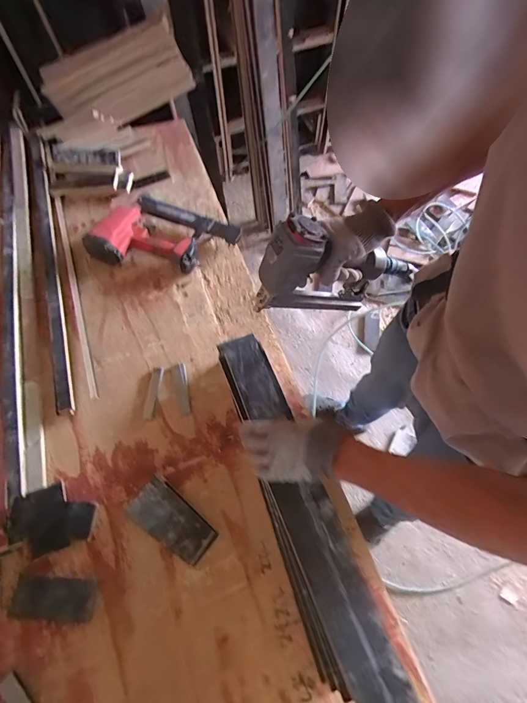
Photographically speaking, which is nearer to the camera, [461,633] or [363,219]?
[363,219]

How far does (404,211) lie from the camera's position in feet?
1.642

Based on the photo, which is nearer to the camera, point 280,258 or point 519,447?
point 519,447

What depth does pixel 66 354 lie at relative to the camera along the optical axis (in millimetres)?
804

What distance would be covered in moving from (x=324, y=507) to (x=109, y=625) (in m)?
0.416

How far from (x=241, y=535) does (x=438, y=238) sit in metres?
1.765

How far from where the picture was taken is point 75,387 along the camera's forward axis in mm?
775

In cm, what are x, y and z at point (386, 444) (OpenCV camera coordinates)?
(48.2, 36.5, 141.2)

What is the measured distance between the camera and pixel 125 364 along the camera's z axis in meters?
0.802

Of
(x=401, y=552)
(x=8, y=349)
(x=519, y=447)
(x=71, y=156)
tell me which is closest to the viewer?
(x=519, y=447)

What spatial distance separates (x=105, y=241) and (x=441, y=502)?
0.879m

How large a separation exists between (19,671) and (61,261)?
857mm

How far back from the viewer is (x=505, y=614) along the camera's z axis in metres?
1.158

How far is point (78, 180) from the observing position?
0.999 meters

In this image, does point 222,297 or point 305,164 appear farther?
point 305,164

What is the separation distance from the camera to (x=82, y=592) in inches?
24.43

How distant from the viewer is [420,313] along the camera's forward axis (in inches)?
18.88

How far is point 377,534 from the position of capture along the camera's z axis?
1.195 meters

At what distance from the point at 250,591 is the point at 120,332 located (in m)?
0.603

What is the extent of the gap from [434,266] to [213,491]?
0.544m

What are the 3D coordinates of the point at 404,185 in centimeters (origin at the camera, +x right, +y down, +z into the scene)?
(18.8, -22.2, 47.9)

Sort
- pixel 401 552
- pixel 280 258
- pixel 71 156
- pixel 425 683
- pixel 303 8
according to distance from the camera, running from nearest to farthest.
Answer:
pixel 280 258, pixel 425 683, pixel 303 8, pixel 71 156, pixel 401 552

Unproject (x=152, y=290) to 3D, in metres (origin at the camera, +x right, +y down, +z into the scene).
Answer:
(-0.279, -0.153, 0.902)
